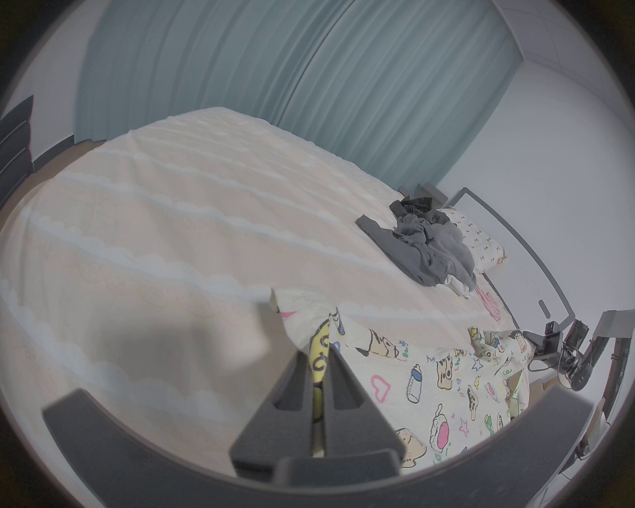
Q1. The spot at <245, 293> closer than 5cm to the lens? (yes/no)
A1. No.

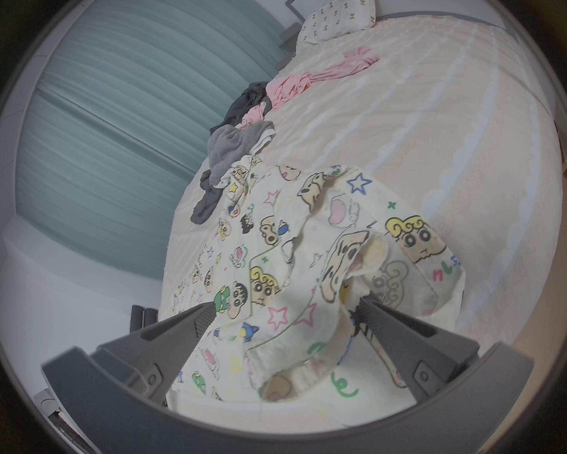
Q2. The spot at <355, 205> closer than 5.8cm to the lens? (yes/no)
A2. No.

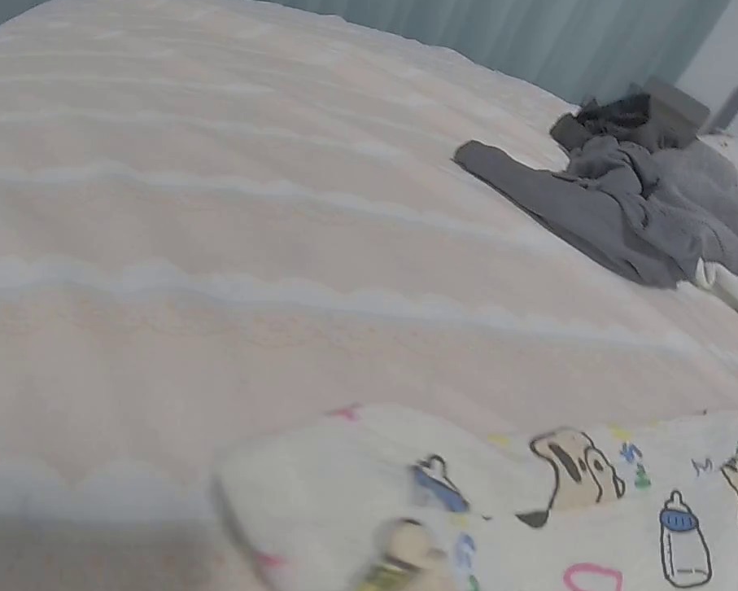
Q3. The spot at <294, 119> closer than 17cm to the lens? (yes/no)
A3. No.

